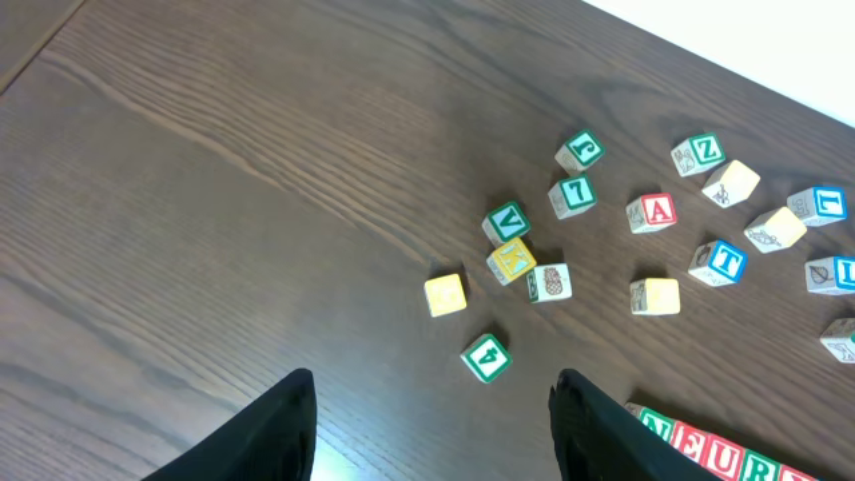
> Suppose the yellow cube at pixel 444,287 is to be moved into the block at pixel 776,229's column of the photo. Is the needed shift toward the right?
[1] no [2] yes
2
> If the yellow cube at pixel 444,287 got shoved toward the block at pixel 776,229, would it move to the right from the camera's view?
[1] no [2] yes
2
